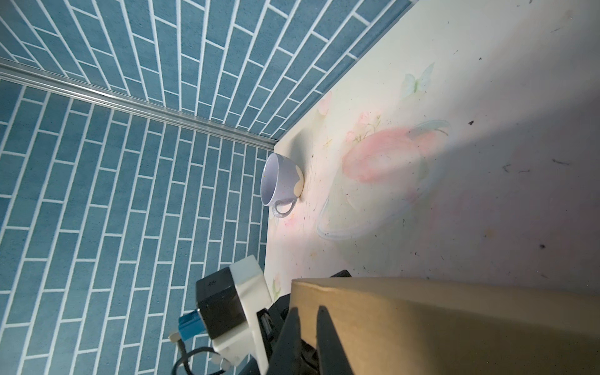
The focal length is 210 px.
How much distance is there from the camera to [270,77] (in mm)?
493

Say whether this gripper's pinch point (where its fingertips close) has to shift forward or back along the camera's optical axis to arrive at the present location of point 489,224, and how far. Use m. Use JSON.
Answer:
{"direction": "forward", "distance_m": 0.096}

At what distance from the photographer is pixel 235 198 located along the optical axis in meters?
0.719

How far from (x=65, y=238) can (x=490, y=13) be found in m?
0.859

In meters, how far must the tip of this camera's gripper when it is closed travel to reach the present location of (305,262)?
0.371

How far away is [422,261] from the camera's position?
0.777 ft

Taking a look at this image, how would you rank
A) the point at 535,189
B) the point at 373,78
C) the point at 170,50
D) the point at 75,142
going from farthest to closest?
1. the point at 75,142
2. the point at 170,50
3. the point at 373,78
4. the point at 535,189

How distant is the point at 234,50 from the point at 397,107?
0.343 m

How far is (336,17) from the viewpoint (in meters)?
0.356

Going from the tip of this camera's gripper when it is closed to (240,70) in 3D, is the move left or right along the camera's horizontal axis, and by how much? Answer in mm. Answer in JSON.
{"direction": "left", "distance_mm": 147}

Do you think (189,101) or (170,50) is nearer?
(170,50)

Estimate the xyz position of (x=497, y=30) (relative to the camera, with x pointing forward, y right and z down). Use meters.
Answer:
(0.206, 0.187, -0.152)

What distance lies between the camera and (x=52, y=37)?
423mm

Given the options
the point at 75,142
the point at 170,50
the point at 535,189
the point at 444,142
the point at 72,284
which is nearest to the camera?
the point at 535,189

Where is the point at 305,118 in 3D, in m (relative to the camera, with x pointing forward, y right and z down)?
(0.555, 0.001, -0.190)

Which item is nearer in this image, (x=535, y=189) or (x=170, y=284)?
(x=535, y=189)

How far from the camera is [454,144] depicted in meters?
0.226

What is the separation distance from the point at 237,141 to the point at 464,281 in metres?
0.720

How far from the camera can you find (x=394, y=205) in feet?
0.917

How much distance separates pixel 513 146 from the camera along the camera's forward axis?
0.600 feet

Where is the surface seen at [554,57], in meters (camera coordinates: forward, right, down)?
(0.169, 0.199, -0.105)

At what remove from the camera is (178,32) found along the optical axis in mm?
395

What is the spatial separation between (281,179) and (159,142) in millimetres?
438

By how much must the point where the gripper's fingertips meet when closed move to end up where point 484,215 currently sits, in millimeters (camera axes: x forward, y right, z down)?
(99, 165, -35)

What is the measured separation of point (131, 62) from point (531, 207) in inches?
27.70

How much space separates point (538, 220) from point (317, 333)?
19.8cm

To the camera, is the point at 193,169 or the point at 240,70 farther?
the point at 193,169
